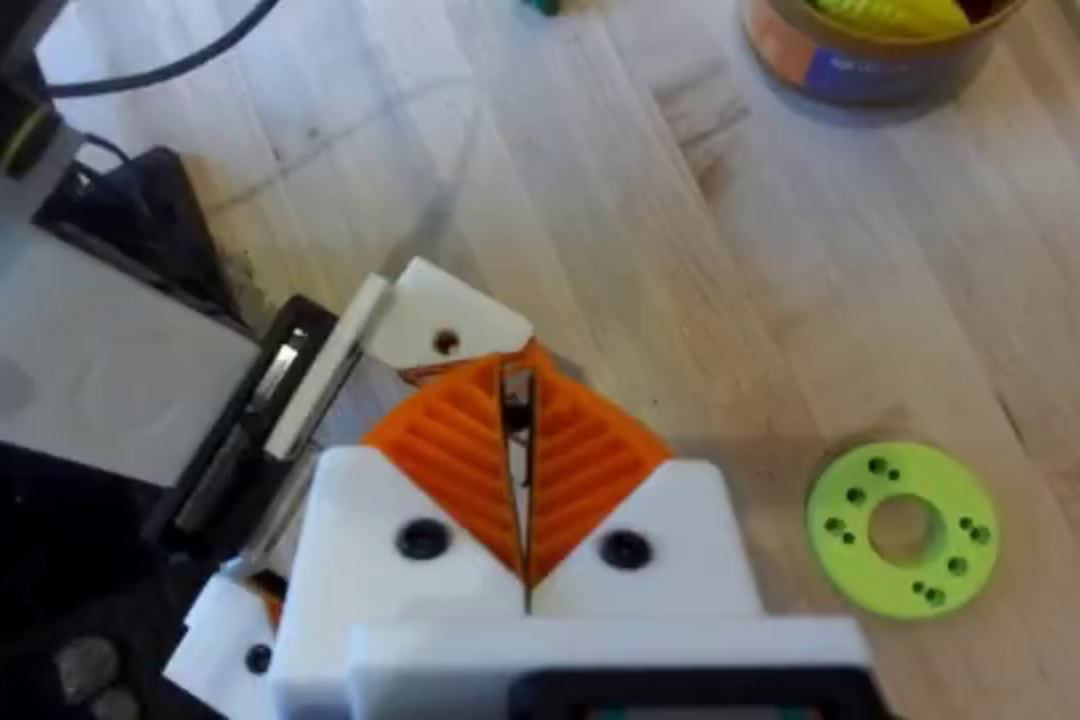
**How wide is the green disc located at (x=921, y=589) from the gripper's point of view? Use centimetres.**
approximately 8.9 cm

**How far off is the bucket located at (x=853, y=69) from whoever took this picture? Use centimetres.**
approximately 35.3 cm

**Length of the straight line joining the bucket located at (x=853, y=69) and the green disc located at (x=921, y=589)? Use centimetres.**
approximately 26.2 cm

